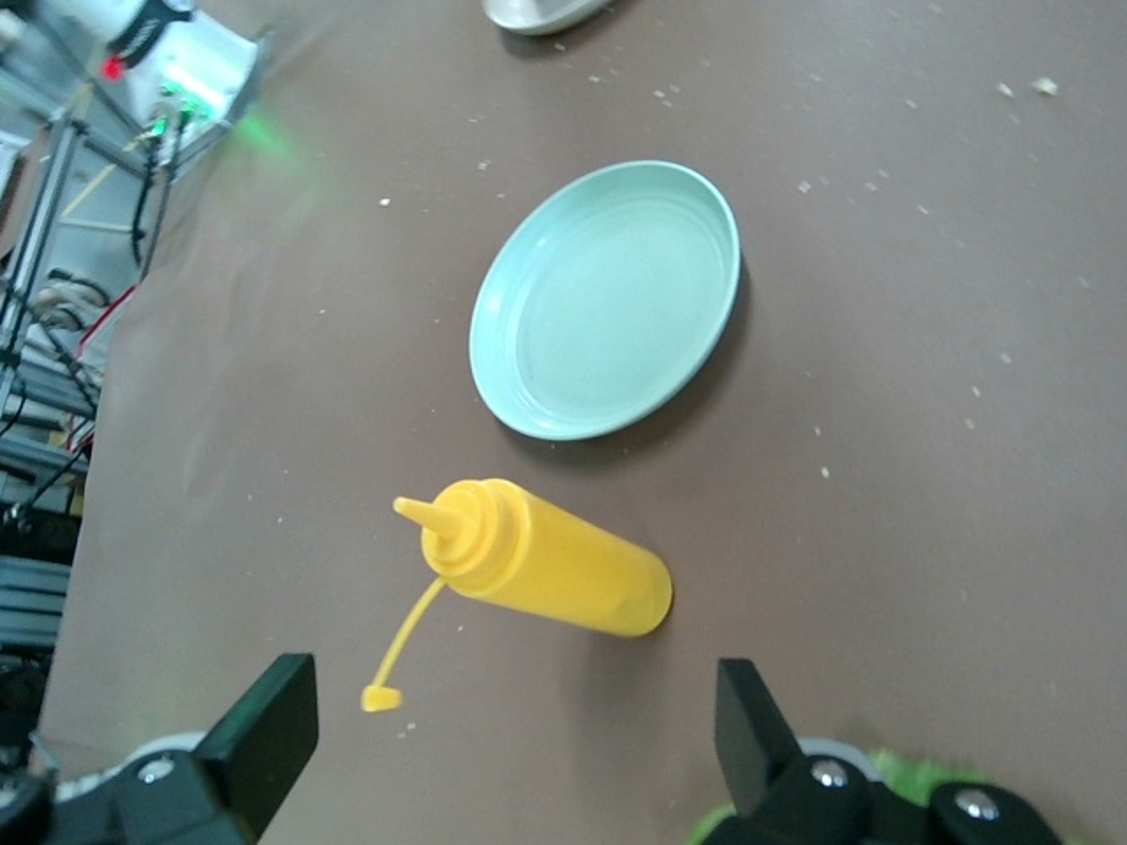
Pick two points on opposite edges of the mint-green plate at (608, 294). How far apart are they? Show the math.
True size ≈ 19.6 cm
Edge pixels: (494, 413), (717, 190)
Size in the image = √((717 - 494)² + (413 - 190)²) = 315 px
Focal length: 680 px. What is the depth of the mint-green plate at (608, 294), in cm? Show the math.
Depth = focal length · true size / size in the image = 680 · 19.6 / 315 = 42.3 cm
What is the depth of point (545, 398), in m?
0.452
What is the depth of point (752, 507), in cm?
35.3
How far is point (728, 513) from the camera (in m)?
0.360
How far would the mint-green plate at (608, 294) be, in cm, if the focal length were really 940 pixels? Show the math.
Depth = focal length · true size / size in the image = 940 · 19.6 / 315 = 58.5 cm
